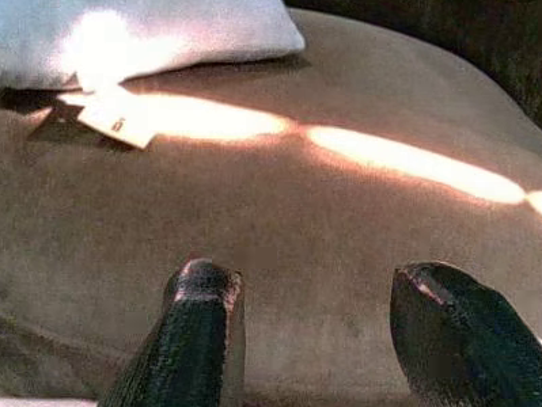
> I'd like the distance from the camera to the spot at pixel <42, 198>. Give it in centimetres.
Maybe 36.9 centimetres.
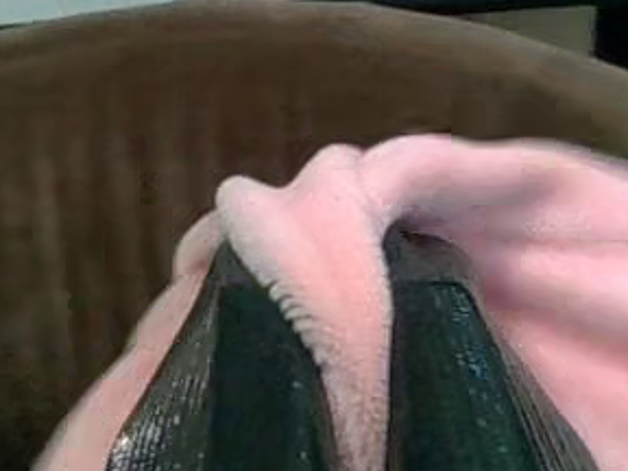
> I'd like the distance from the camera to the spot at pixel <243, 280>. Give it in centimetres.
Maybe 7.5 centimetres.
